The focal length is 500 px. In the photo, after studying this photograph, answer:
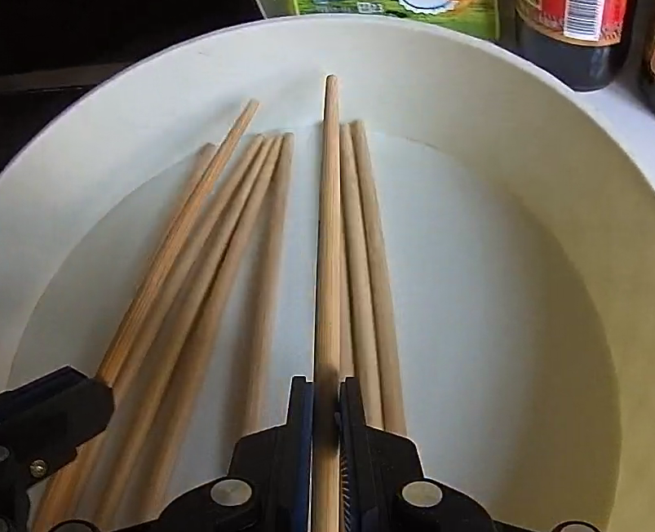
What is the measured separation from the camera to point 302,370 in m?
0.17

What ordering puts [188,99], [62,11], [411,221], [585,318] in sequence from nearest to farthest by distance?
1. [585,318]
2. [411,221]
3. [188,99]
4. [62,11]

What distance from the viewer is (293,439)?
0.308 feet

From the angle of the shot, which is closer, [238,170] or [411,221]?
[411,221]

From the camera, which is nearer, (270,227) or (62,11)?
(270,227)

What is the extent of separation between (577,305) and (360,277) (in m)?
0.08

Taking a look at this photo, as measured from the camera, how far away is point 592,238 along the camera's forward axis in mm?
147

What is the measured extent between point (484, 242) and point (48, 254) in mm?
201

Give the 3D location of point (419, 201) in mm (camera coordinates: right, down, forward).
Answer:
(36, -25, 192)

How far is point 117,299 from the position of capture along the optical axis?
0.687 feet

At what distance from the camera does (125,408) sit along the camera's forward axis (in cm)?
17.8

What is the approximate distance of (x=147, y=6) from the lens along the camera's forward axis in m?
0.27

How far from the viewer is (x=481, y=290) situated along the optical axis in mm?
170

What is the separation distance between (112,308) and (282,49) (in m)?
0.13

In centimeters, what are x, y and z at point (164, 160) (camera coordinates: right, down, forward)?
(-8.0, -5.2, 23.3)

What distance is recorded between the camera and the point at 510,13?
0.799ft

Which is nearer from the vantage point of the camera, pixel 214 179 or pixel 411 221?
pixel 411 221

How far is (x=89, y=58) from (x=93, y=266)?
211 millimetres

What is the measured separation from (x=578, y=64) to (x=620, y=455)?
182 mm

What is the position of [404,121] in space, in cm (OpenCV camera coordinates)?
(3.1, -5.9, 19.8)

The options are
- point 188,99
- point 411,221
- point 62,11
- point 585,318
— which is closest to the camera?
point 585,318

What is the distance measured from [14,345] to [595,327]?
0.834 feet

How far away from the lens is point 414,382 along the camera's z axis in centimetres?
16.2
